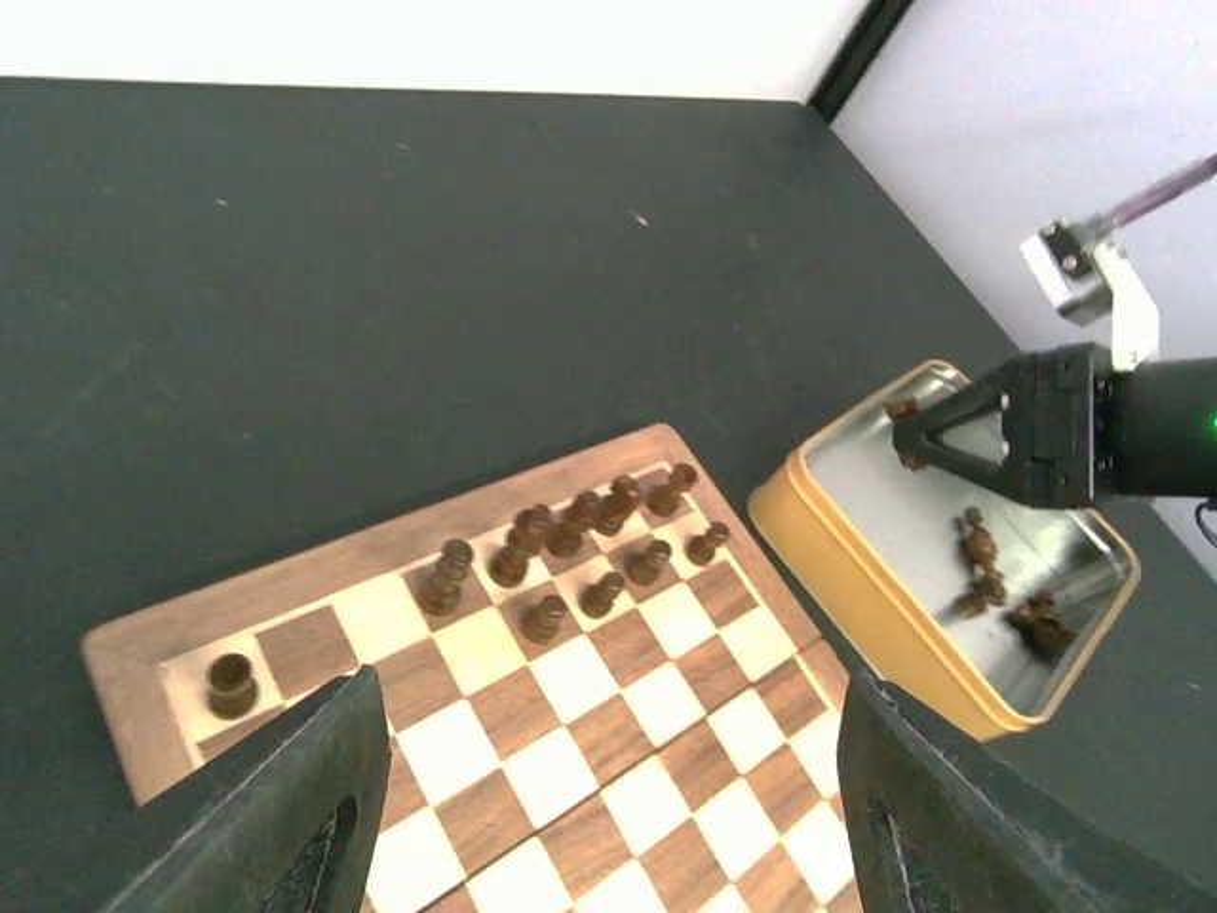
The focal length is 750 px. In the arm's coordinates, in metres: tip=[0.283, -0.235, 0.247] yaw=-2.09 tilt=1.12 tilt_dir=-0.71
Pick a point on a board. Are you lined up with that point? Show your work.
Board: at (636, 761)
Spot straight below the gripper: (389, 895)
Error right in the image ≈ 0.092 m
Error up in the image ≈ 0.055 m
Image right, in the arm's axes = (cos(yaw), sin(yaw)) = (cos(-2.09), sin(-2.09)) = (-0.496, -0.868)
Image up, in the arm's axes = (-sin(yaw), cos(yaw)) = (0.868, -0.496)
Move = error right · image right + error up · image up = 0.092 · (-0.496, -0.868) + 0.055 · (0.868, -0.496) = (0.002, -0.107) m
Goal = tip + move = (0.283, -0.235) + (0.002, -0.107) = (0.285, -0.342) m
Length of the move = √(0.002² + (-0.107)²) = 0.107 m
Lined up (within 0.02 m)? 0.107 ≥ 0.02, so no
